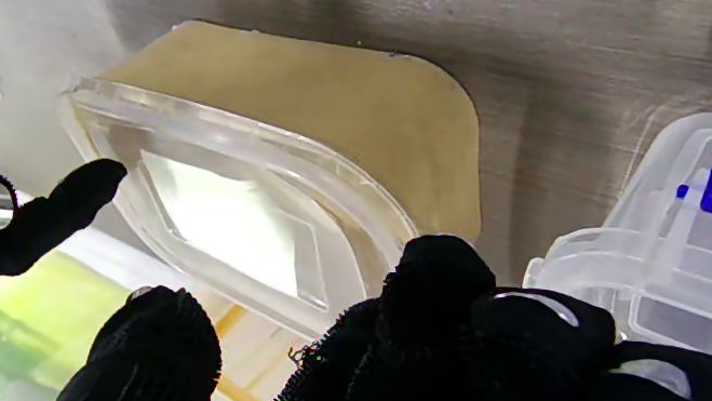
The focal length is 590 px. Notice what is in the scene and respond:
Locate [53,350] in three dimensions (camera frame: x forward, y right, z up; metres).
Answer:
(0.422, -0.226, -0.112)

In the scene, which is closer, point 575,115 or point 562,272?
point 562,272

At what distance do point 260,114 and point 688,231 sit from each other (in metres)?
0.113

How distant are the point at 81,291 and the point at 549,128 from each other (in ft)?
1.365

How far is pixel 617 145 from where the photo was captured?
0.586 ft

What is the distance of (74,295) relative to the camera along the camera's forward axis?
0.469m

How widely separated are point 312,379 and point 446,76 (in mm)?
114

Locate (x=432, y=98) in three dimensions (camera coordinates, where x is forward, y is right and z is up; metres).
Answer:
(0.182, 0.023, 0.030)

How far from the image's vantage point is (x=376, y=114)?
17.2cm

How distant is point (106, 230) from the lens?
523mm

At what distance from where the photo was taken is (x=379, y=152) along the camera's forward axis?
0.165m

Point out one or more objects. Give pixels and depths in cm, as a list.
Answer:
- tan container (308, 121): 17.0 cm

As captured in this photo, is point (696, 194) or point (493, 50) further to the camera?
point (493, 50)

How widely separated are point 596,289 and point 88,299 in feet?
1.433

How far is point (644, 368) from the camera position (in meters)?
0.097

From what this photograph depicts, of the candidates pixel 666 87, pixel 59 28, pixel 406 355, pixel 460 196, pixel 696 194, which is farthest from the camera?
pixel 59 28

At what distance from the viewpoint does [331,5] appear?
7.92 inches

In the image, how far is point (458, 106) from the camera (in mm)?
188
